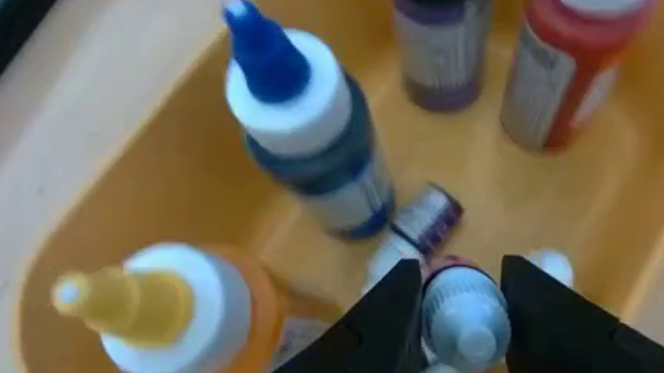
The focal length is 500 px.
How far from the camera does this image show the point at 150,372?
102 mm

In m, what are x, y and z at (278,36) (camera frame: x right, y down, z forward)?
(-0.011, -0.031, 0.105)

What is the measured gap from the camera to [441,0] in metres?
0.145

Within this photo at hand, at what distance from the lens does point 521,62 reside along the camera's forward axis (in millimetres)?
157

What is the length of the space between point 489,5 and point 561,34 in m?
0.034

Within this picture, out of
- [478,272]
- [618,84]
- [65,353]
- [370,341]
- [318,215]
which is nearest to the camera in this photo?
[370,341]

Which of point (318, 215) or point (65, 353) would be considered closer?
point (65, 353)

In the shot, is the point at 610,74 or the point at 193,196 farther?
the point at 193,196

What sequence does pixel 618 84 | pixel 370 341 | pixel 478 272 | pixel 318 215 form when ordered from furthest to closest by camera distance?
pixel 618 84 → pixel 318 215 → pixel 478 272 → pixel 370 341

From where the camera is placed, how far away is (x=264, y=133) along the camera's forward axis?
11.8 centimetres

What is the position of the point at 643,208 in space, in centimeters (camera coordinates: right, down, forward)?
(11.0, 0.8, 16.3)

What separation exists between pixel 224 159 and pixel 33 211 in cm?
11.5

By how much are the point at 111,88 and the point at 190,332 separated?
182 mm

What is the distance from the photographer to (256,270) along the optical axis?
0.408ft

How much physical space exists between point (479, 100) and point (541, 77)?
5.6 cm

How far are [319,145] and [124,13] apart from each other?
188 mm

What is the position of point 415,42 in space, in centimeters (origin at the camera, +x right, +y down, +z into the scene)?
(2.9, -4.9, 16.7)

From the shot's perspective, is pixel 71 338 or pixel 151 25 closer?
pixel 71 338

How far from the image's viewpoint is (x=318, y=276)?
198 millimetres

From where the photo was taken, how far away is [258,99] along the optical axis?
0.377ft

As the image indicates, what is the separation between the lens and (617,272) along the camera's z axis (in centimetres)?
15.2

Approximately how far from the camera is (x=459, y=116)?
208mm

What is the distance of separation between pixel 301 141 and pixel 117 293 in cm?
5.2
